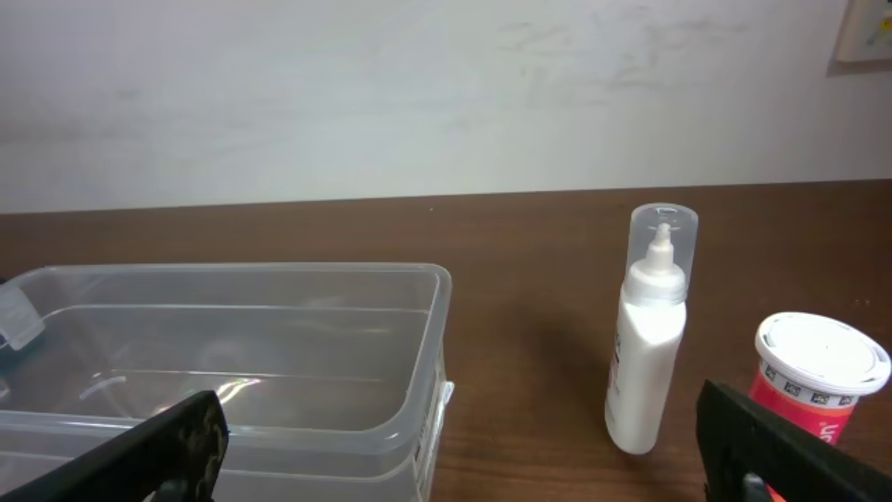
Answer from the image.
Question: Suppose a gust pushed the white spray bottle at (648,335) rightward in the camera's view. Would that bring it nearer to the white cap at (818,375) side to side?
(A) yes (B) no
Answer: A

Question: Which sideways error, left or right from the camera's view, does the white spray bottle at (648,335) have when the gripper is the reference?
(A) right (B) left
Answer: A

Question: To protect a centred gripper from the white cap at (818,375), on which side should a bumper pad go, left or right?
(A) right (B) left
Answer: A

